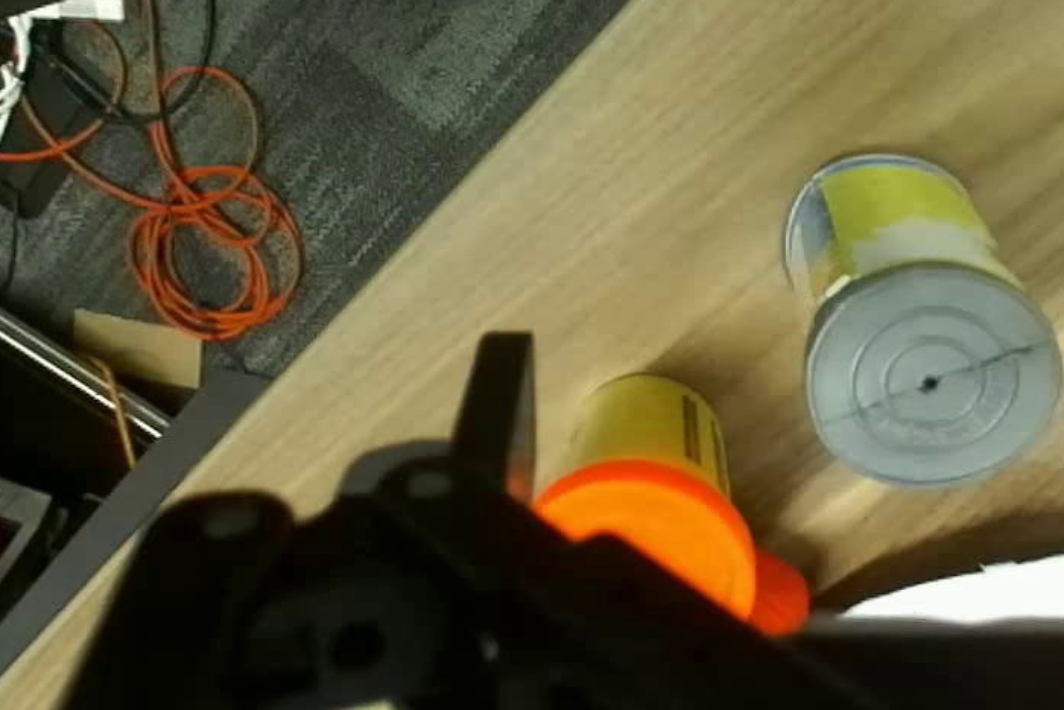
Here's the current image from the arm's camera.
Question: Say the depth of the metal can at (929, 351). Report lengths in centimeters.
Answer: roughly 19.6 cm

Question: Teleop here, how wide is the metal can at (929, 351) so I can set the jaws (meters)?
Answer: roughly 0.039 m

